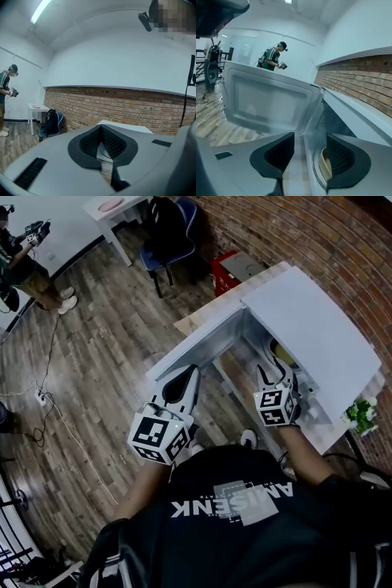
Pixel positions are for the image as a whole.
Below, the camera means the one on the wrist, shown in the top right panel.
* **the door near (265, 102) distance to camera:** 0.253 m
* **d_depth(pixel (365, 44), pixel (265, 77)):** 0.162 m
* **farther target (pixel (325, 40), pixel (374, 104)):** pixel (325, 40)
* **sensor-to-pixel (327, 55) distance:** 1.385 m
